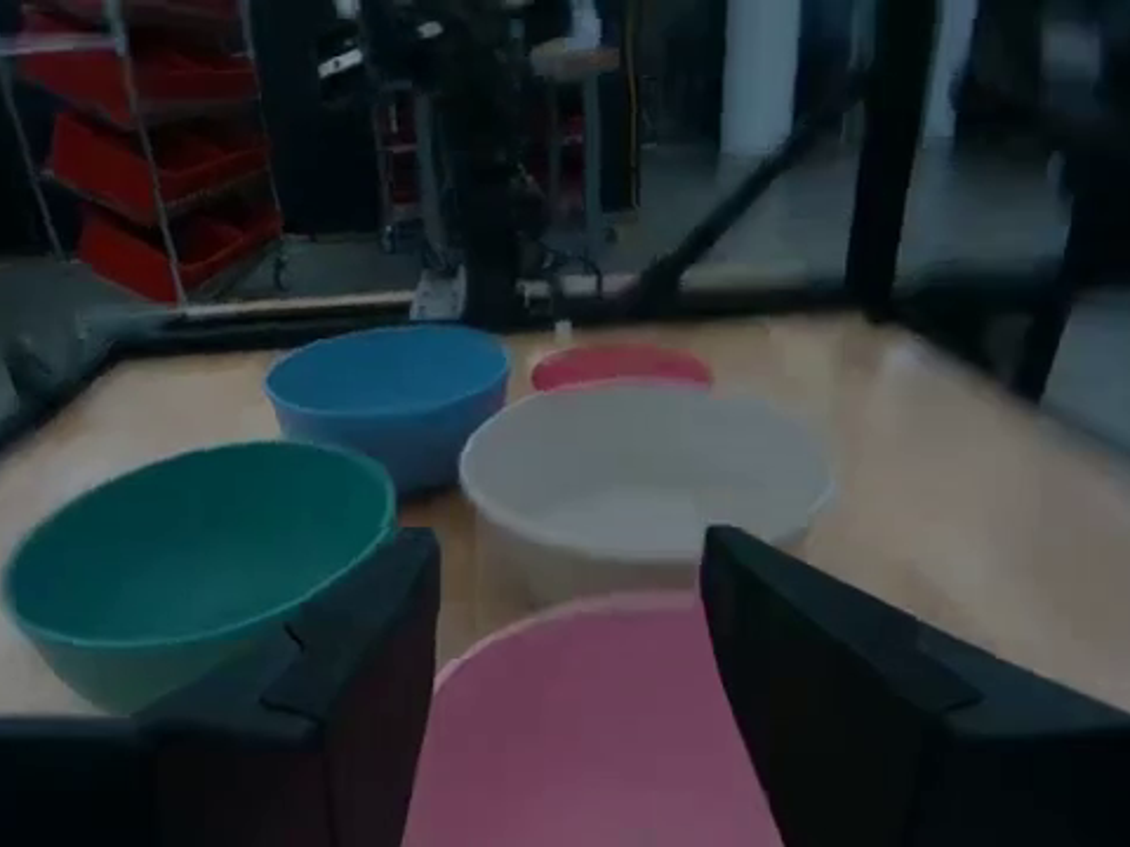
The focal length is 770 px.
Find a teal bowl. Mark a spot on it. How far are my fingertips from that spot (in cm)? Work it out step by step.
Where the fingertips would meet: pixel (583, 564), depth ≈ 11.0 cm
Teal bowl: pixel (180, 561), depth ≈ 36.2 cm
Ahead = object depth - fingertip depth = 36.2 - 11.0 = 25.2 cm
Right of the fingertips ≈ -16.8 cm
Down from the fingertips ≈ 4.3 cm
Distance = sqrt(ahead^2 + right^2 + down^2) = sqrt(25.2^2 + (-16.8)^2 + 4.3^2) = 30.6 cm
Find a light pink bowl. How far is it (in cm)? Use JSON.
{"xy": [582, 744], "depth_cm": 25.1}
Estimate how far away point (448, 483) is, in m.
0.470
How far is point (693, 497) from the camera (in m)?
0.433
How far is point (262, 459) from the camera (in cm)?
37.5
